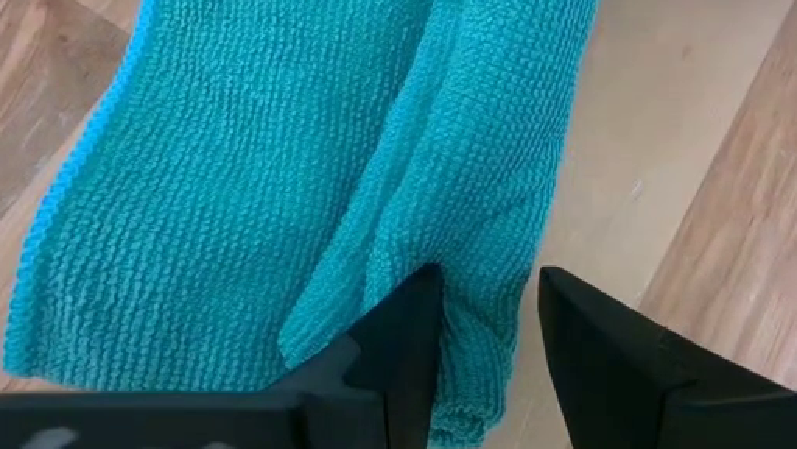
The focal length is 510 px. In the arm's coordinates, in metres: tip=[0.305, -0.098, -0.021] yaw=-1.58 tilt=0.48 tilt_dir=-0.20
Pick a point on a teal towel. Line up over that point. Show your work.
Teal towel: at (316, 152)
Where the gripper would land: (483, 291)
Offset right in the picture ≈ -0.036 m
Offset up in the picture ≈ 0.031 m
Picture right, in the arm's axes = (cos(yaw), sin(yaw)) = (cos(-1.58), sin(-1.58)) = (-0.009, -1.000)
Picture up, in the arm's axes = (-sin(yaw), cos(yaw)) = (1.000, -0.009)
Move = offset right * picture right + offset up * picture up = -0.036 * (-0.009, -1.000) + 0.031 * (1.000, -0.009) = (0.031, 0.036) m
New position = tip + move = (0.305, -0.098) + (0.031, 0.036) = (0.336, -0.062) m
Length of the move = sqrt(0.031^2 + 0.036^2) = 0.048 m
Already lined up (within 0.02 m)? 0.048 >= 0.02, so no
